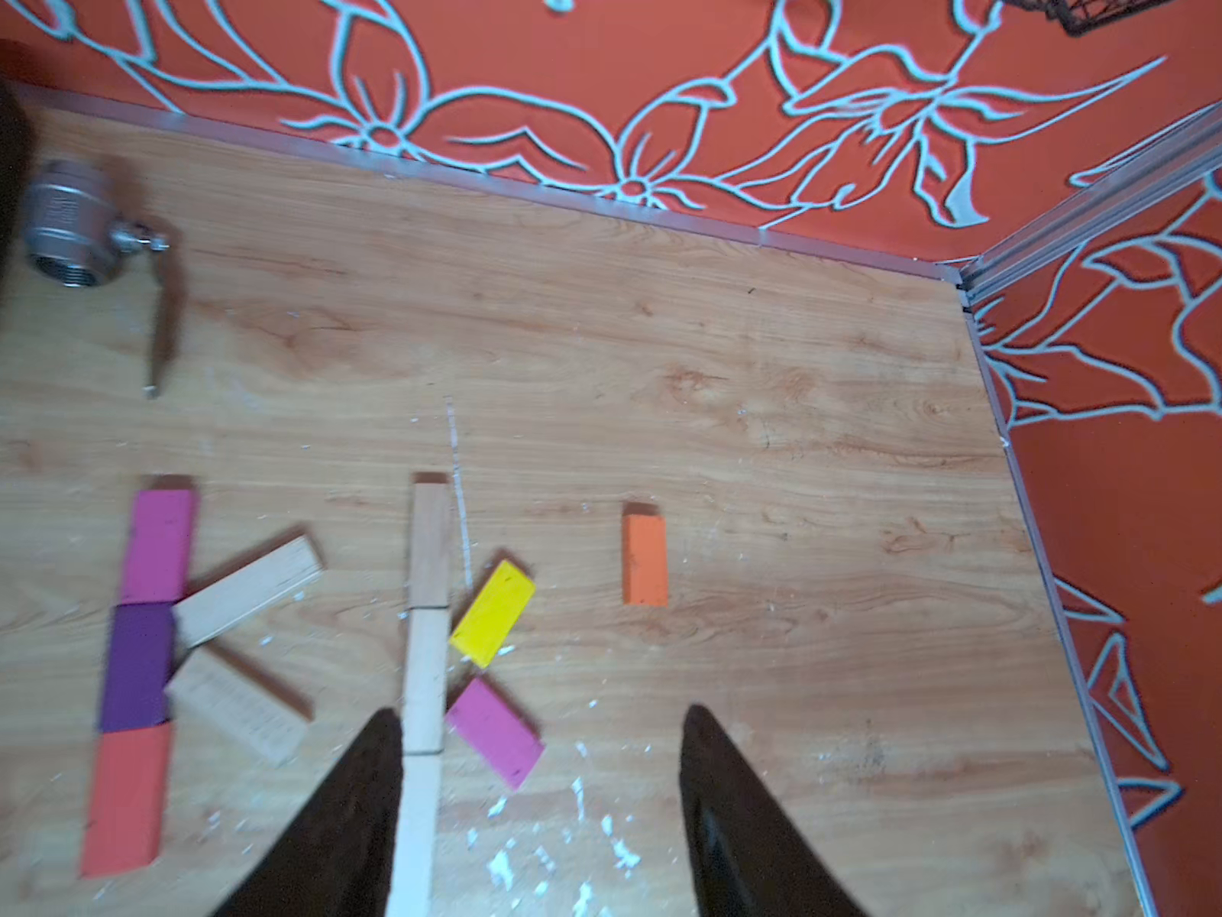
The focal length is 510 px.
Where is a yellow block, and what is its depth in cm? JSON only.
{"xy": [478, 638], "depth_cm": 32.9}
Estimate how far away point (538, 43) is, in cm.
35.5
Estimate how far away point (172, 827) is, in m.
0.27
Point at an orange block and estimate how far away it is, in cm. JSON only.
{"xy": [646, 555], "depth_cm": 37.7}
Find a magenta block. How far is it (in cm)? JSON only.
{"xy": [483, 720], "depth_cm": 31.4}
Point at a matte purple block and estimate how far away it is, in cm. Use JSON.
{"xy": [142, 635], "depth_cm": 28.2}
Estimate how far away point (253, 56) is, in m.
0.36
